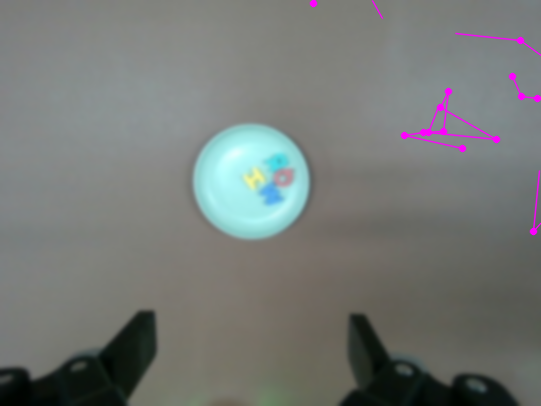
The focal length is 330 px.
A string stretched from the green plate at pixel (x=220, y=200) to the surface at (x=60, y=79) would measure 336 mm.
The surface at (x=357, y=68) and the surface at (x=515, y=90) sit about 287 mm from each other.
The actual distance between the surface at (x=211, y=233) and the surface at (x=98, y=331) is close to 308 mm.
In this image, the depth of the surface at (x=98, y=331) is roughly 646 mm.
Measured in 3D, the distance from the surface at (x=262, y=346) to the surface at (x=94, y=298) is 344 mm.
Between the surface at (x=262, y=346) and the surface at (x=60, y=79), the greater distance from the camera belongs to the surface at (x=262, y=346).
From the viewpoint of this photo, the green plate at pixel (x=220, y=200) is 594 mm away.
